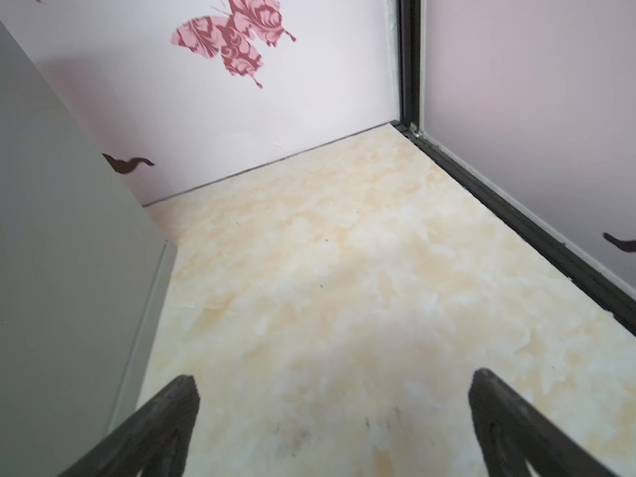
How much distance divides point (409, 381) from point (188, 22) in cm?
52.7

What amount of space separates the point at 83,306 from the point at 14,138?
0.128 meters

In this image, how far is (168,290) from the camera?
349 mm

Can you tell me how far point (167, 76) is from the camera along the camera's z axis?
1.499 ft

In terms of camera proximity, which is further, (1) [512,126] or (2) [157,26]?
(2) [157,26]

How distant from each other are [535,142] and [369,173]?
0.205 metres

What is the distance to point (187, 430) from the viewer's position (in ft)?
0.308

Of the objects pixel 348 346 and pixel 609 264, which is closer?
pixel 348 346

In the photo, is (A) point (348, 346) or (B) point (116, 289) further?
(B) point (116, 289)

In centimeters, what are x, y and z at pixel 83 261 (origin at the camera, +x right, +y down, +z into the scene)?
(-19.7, 1.8, 25.2)

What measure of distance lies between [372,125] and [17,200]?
0.516 m

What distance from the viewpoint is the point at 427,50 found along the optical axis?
17.87 inches

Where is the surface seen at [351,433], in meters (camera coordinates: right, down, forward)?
(0.024, 0.128, 0.205)

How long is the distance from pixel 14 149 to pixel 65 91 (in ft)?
1.032

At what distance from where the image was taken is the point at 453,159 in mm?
468

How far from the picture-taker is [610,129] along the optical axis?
0.232 meters

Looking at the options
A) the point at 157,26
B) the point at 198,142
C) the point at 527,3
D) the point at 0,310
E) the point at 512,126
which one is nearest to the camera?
the point at 0,310

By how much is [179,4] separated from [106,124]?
0.712ft

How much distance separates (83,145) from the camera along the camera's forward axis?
28.6cm

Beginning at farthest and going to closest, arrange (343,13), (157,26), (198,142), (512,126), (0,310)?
(198,142)
(343,13)
(157,26)
(512,126)
(0,310)

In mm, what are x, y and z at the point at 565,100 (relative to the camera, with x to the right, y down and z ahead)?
(245, -128, 261)

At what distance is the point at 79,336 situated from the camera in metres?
0.230

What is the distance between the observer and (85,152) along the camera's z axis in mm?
285
